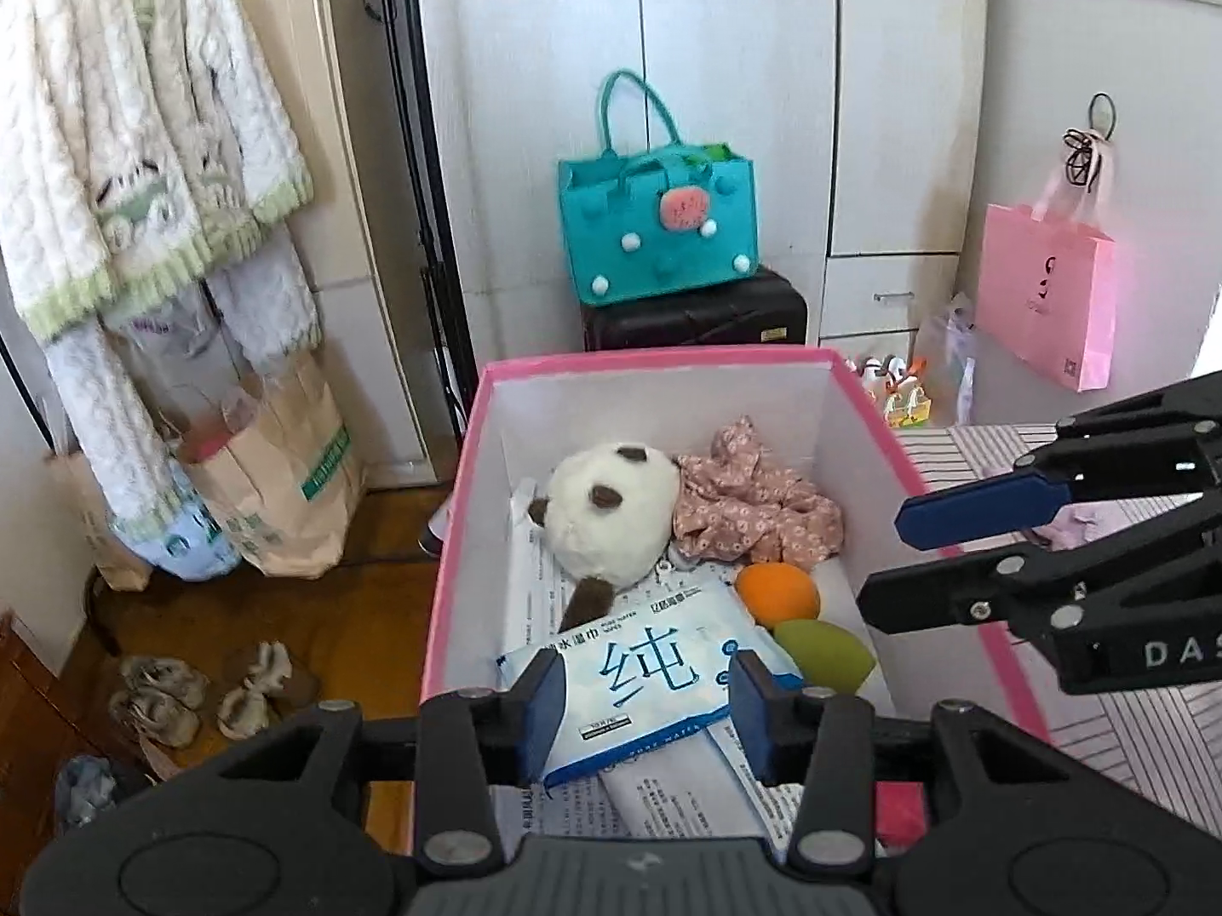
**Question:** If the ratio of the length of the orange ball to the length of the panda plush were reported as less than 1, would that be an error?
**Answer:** no

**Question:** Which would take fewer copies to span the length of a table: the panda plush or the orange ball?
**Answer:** the panda plush

